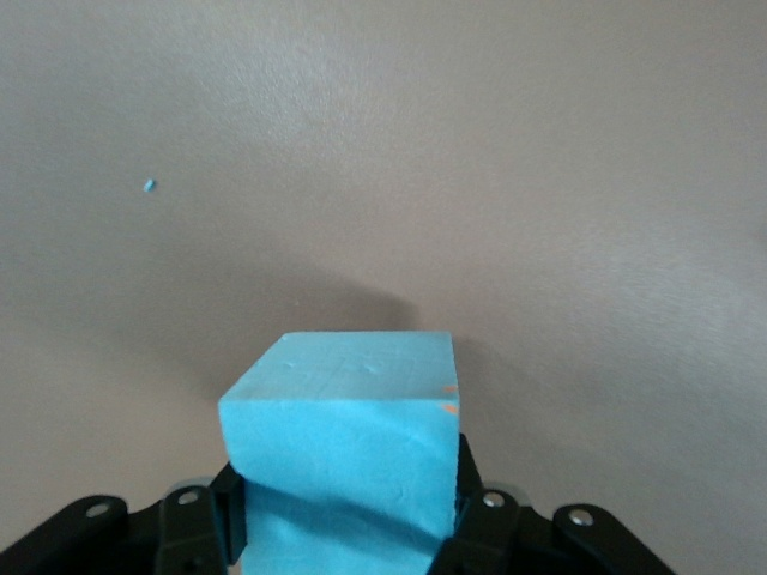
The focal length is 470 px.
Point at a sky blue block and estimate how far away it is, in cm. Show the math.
Pixel: (339, 424)
Edges: (229, 453), (457, 453)
Size in pixels = 457 - 229 = 228 px
True size ~ 5.9 cm
Distance = focal length * true size / size in pixels = 470 * 5.9 / 228 = 12.2 cm
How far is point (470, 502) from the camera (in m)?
0.114
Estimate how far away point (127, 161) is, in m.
0.197
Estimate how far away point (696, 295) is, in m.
0.183
